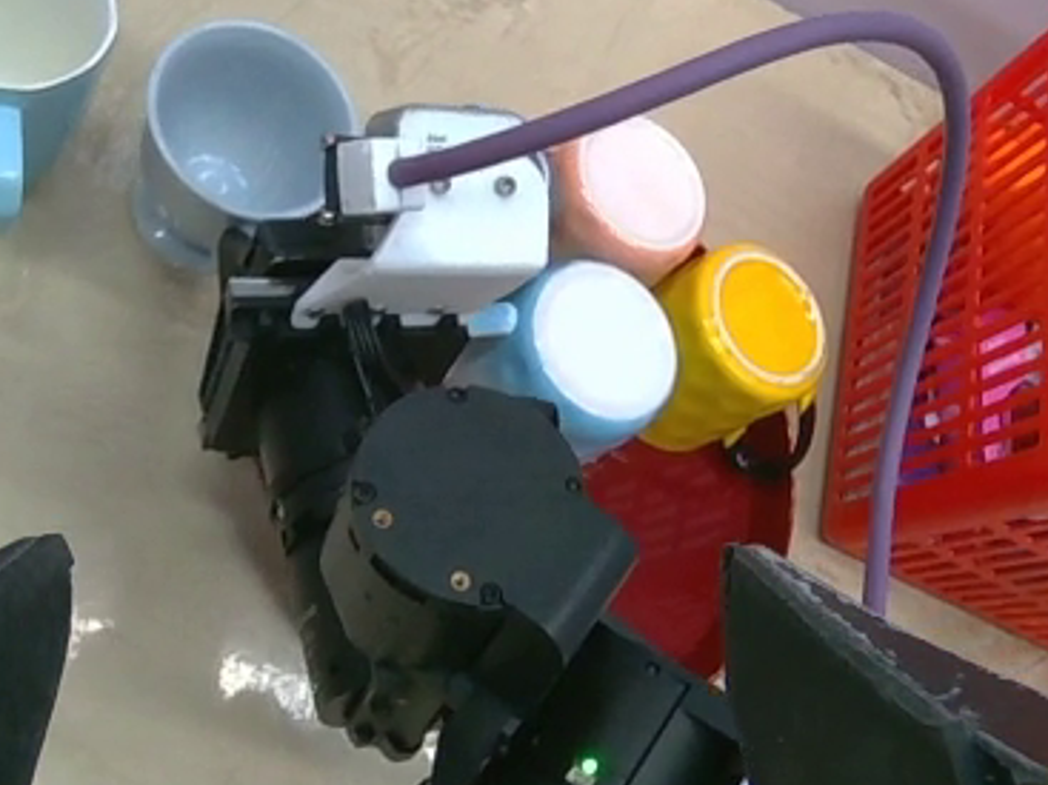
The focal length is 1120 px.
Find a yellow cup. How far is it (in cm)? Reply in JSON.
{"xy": [741, 312], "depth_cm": 52.7}
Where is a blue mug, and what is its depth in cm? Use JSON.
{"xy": [589, 346], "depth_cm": 47.6}
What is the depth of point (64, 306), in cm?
47.9
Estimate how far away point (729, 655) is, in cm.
14.3
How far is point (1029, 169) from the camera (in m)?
0.57
